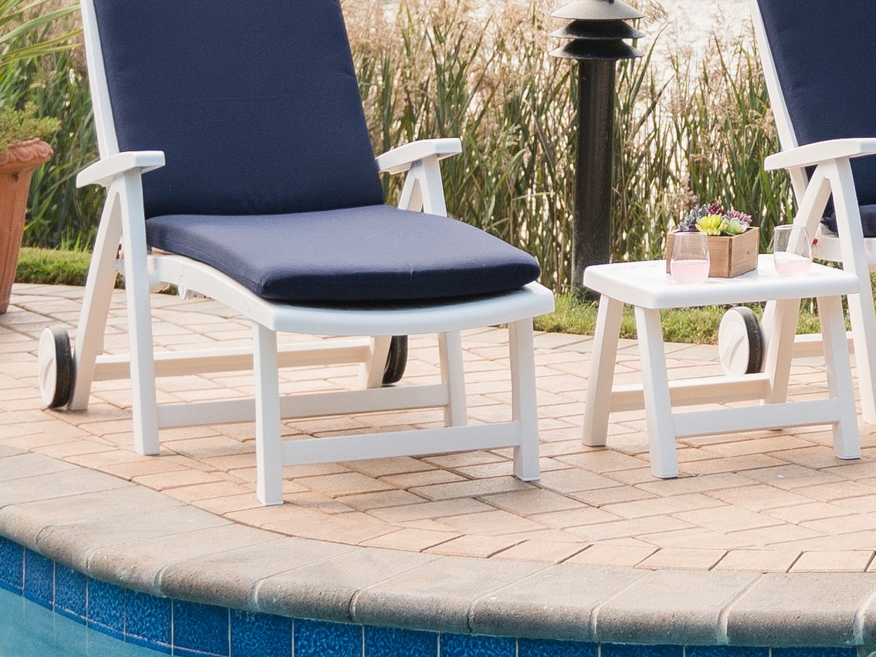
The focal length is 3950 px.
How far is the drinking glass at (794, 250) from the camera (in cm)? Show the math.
Edge pixels: (791, 224), (791, 276)
True span: about 11.8 cm
Span in pixels = 276 - 224 = 52 px
Depth = focal length * true span / span in pixels = 3950 * 11.8 / 52 = 896.3 cm
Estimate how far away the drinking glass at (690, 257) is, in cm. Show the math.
Edge pixels: (688, 230), (688, 284)
True span: about 11.4 cm
Span in pixels = 284 - 230 = 54 px
Depth = focal length * true span / span in pixels = 3950 * 11.4 / 54 = 833.9 cm
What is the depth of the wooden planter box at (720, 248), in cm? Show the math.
Edge pixels: (666, 259), (758, 250)
True span: about 20.0 cm
Span in pixels = sqrt((758 - 666)^2 + (259 - 250)^2) = 92 px
Depth = focal length * true span / span in pixels = 3950 * 20.0 / 92 = 858.7 cm
